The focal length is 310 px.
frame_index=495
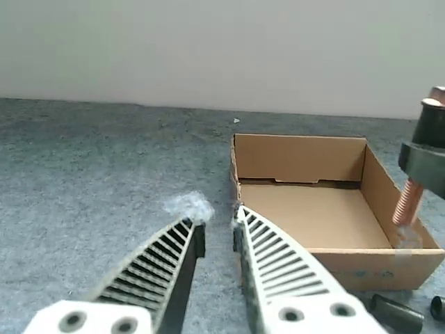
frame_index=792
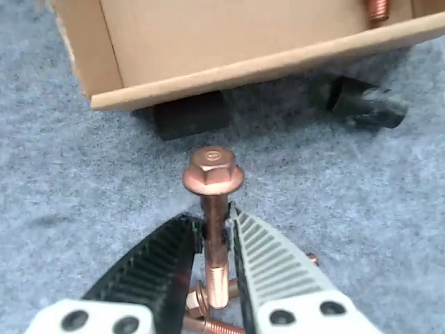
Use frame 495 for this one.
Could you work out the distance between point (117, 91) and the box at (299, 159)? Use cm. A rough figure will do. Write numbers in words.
Twenty-nine centimetres

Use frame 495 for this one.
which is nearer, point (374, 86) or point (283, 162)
Point (283, 162)

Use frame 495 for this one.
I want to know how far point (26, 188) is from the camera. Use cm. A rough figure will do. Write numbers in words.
Thirty-three centimetres

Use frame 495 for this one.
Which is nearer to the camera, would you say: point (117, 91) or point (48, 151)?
Point (48, 151)

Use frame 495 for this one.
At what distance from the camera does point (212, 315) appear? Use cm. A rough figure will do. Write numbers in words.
Twenty-four centimetres

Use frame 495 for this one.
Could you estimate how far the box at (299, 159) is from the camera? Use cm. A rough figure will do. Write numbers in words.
Thirty-five centimetres

